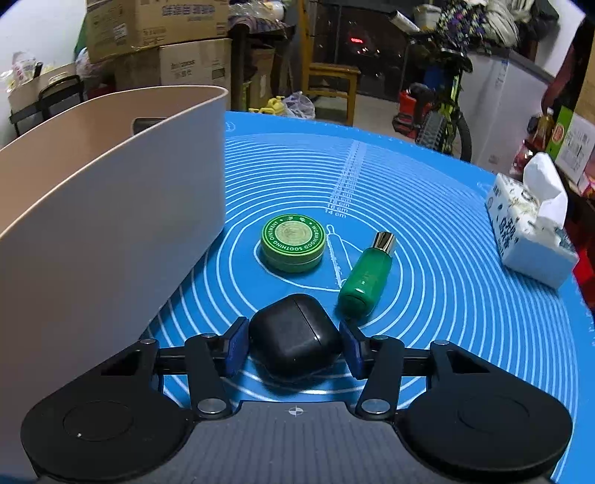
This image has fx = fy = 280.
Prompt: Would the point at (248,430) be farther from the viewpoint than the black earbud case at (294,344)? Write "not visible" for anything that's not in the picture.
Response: No

